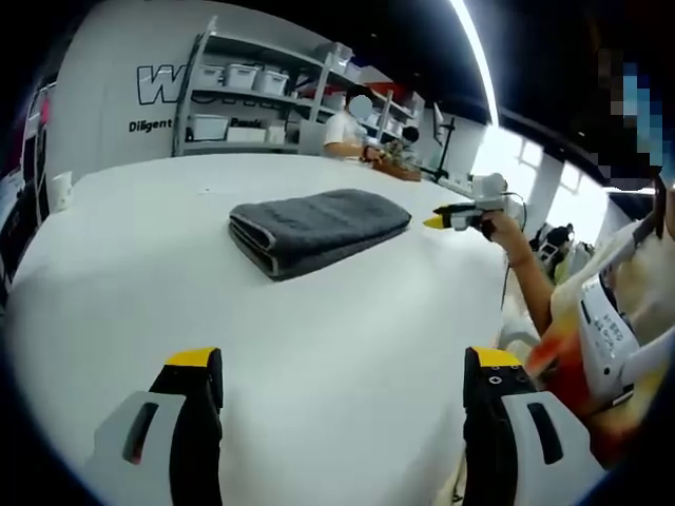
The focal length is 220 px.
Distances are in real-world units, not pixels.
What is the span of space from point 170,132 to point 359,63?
358.5 centimetres

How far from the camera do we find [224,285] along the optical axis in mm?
208

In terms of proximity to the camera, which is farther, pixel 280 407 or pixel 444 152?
pixel 444 152

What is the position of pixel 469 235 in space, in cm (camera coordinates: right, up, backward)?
(39.1, 5.4, -60.2)

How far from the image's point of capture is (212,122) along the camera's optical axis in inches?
66.97

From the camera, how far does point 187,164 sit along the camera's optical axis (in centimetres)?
64.2

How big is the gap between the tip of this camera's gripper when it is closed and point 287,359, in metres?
0.061

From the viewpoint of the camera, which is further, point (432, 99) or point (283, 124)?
point (432, 99)

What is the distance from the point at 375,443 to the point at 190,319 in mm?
177

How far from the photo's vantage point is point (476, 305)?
0.917ft

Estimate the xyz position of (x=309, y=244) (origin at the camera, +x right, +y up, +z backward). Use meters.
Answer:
(-0.038, 0.011, -0.263)

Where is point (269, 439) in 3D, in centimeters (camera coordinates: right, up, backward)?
(-4.5, -11.5, -9.8)

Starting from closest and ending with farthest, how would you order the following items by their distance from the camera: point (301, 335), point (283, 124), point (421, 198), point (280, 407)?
point (280, 407) < point (301, 335) < point (421, 198) < point (283, 124)

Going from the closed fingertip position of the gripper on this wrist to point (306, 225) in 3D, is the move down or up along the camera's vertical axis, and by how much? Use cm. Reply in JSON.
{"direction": "up", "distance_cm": 8.9}

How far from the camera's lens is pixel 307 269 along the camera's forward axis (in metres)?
0.263

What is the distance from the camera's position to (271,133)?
7.611ft

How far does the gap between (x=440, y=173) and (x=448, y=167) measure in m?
3.755

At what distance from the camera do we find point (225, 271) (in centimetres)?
22.8

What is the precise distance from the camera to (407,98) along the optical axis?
4268mm

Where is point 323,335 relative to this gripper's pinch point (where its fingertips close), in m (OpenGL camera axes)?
(-0.014, -0.022, -0.063)

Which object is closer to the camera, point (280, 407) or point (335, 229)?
point (280, 407)

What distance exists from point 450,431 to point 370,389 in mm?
78

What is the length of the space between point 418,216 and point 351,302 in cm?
46.1

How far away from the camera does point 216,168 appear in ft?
2.135

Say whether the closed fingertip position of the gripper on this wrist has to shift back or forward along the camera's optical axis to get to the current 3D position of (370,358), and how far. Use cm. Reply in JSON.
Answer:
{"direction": "forward", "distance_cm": 5.1}

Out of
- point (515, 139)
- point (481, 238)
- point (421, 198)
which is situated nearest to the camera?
point (481, 238)

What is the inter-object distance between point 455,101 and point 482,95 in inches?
43.87
